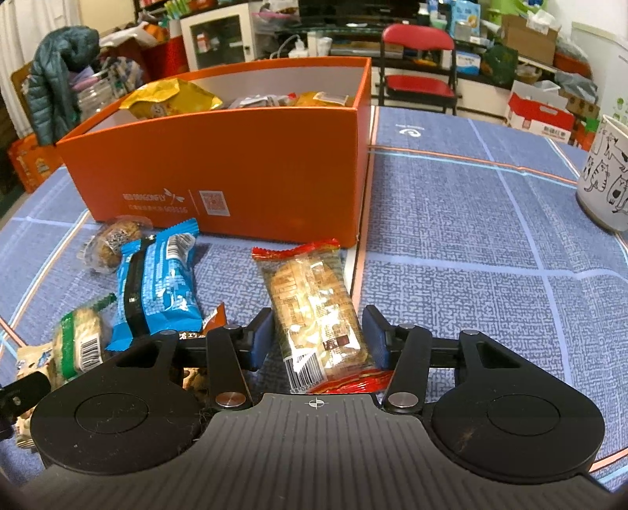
[request] Let me know the depth of the point at <502, 51>. (Unit: cm)
[reply] 91.8
[request] If you stretched a string from the point at <502, 51> straight to the point at <167, 388>, how long would it be in cm?
[reply] 152.8
[request] what depth is the point at <256, 55> at
(Unit: cm)
[reply] 138.4
[request] The point at <198, 260> is how far from the camera in cm?
[reply] 21.2
[request] Camera distance of the point at <324, 175> in cm?
[reply] 16.8
